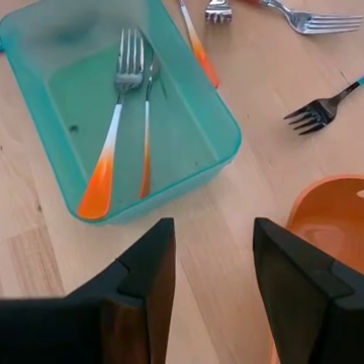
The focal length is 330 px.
[INFO] the orange bin located at (337,216) from gripper fingertips (cm): 18.9
